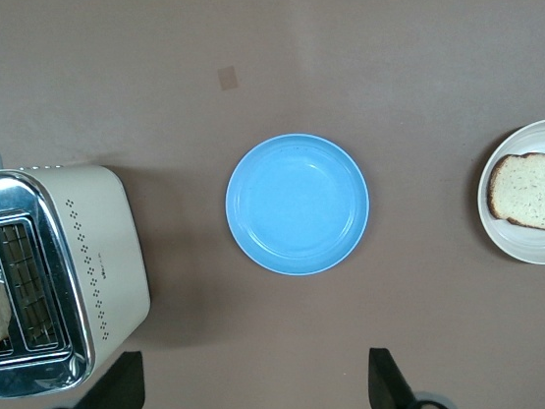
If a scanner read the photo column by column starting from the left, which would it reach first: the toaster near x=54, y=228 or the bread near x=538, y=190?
The toaster.
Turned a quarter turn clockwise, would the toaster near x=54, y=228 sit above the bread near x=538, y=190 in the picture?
Yes.
